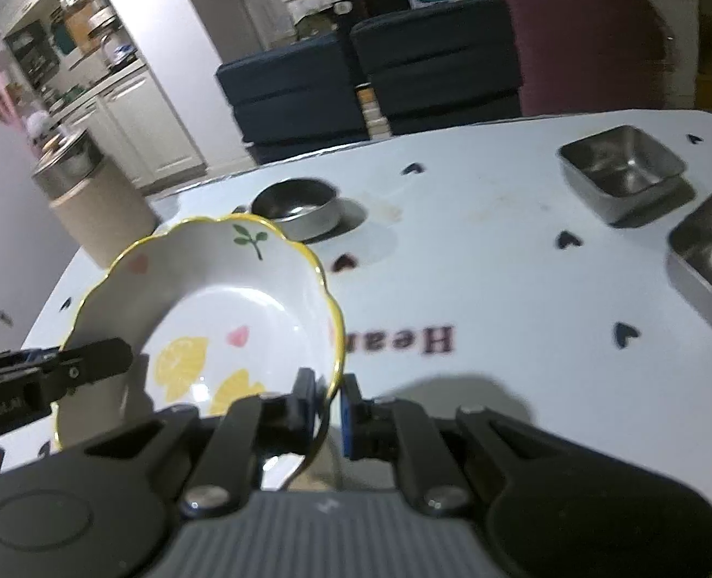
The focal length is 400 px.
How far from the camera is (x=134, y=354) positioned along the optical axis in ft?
0.618

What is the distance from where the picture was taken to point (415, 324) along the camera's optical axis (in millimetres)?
374

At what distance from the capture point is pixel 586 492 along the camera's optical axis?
0.172ft

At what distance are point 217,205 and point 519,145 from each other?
47.7 centimetres

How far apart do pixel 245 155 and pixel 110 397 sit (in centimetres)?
222.7

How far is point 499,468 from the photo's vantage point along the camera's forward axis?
0.064 meters

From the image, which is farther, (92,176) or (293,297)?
(92,176)

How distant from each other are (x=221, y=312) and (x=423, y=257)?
27.4cm

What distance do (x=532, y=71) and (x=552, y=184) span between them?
1.366 m

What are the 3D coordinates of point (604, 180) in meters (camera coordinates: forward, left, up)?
(0.397, -0.294, 0.127)

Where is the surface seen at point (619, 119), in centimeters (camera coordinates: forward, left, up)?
(47.8, -40.7, 25.6)

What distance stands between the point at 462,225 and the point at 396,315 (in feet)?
0.440

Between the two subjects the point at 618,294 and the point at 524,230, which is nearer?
the point at 618,294

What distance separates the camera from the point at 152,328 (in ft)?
0.637

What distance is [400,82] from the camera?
2.795 feet

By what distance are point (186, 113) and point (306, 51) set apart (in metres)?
1.502

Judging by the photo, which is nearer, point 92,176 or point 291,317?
point 291,317

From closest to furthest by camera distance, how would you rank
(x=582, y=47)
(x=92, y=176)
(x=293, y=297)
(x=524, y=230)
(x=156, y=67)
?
(x=293, y=297) → (x=524, y=230) → (x=92, y=176) → (x=582, y=47) → (x=156, y=67)

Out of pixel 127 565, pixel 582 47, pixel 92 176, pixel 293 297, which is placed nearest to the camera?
pixel 127 565

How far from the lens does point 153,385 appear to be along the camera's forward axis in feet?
0.587

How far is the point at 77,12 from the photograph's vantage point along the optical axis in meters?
1.681

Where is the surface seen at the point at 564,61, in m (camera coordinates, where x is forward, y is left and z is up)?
(1.364, -0.914, 0.973)

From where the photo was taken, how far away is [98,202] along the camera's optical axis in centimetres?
50.8
